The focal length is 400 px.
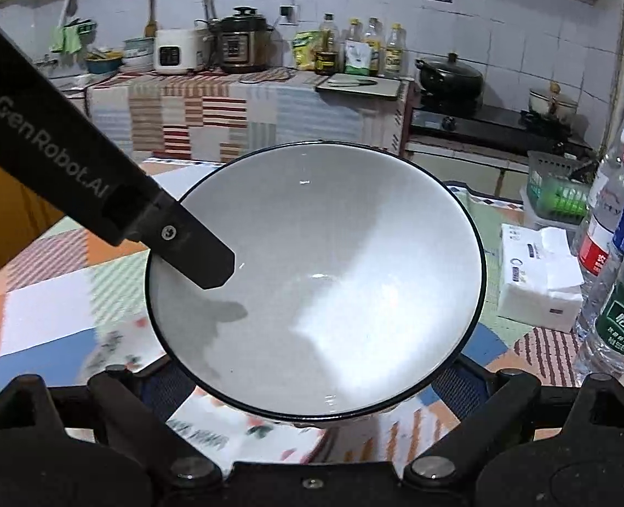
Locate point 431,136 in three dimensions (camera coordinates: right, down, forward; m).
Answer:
(0.412, -0.408, 1.348)

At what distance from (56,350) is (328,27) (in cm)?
157.0

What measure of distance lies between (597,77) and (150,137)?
6.064 feet

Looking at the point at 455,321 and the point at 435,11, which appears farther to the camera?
the point at 435,11

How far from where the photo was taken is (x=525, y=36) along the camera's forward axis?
133.6 cm

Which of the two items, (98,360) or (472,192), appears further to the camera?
(472,192)

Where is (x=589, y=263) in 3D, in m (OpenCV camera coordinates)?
(0.315, 0.010, 0.392)

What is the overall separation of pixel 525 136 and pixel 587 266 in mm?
1040

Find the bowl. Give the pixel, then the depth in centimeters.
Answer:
[318, 283], 17.1 centimeters

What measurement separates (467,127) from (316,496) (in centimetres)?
143.2

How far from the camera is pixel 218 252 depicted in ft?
0.422

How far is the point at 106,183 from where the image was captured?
0.092 m

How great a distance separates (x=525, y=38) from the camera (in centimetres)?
134.3

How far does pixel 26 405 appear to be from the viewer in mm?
70

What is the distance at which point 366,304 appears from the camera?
160 millimetres

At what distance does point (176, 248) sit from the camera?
11.9 cm

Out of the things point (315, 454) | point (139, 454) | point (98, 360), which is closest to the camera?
point (139, 454)

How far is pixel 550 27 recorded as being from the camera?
1.281m

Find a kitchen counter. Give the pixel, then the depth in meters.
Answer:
(263, 108), 1.377 meters
